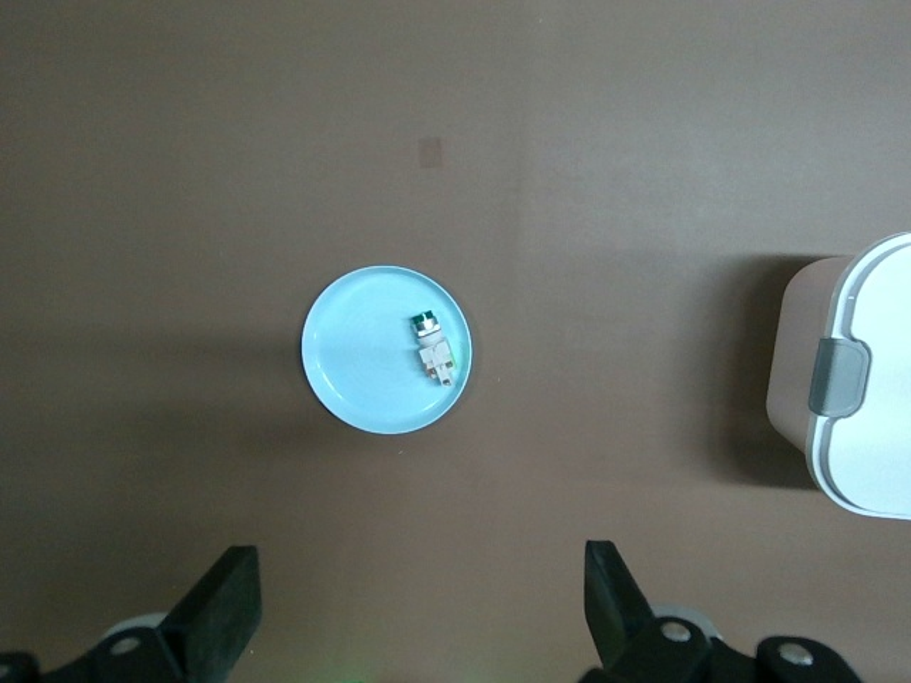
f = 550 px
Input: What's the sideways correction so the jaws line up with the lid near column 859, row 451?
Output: 33.9 cm right
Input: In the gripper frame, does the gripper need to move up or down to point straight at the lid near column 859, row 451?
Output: down
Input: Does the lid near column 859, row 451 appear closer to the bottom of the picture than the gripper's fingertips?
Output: no
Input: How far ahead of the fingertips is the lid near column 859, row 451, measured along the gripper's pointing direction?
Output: about 28.5 cm
